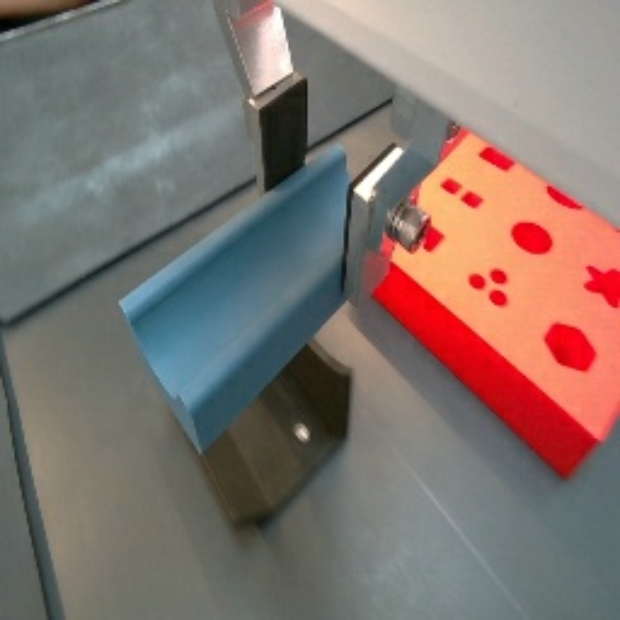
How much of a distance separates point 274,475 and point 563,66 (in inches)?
10.78

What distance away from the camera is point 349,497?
0.287 m

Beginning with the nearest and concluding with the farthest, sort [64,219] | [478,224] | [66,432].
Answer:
[66,432], [478,224], [64,219]

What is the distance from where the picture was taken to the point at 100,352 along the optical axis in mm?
369

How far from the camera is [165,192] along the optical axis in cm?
45.1

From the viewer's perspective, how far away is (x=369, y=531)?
27.5 cm

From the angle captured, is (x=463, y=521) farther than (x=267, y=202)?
Yes

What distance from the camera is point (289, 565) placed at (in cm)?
26.5

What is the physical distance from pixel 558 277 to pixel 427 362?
123 mm

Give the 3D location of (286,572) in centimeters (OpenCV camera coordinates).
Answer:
(-1.1, 13.8, 26.3)

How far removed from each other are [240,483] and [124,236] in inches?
10.76

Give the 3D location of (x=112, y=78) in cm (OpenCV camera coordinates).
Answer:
(-22.2, -20.2, 43.6)

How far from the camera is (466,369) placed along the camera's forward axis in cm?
32.3

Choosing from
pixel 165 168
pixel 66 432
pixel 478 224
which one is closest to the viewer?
pixel 66 432

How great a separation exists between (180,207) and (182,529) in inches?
11.24

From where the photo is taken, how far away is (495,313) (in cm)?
30.6

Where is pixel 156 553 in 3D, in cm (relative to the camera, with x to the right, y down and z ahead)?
(-10.7, 13.4, 27.4)

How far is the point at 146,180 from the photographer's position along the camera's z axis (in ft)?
1.455

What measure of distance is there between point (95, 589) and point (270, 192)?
9.88 inches

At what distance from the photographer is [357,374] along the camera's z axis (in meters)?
0.343

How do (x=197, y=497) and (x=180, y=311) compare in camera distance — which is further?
(x=197, y=497)

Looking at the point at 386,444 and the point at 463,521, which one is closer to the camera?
the point at 463,521

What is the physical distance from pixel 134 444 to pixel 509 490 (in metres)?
0.302
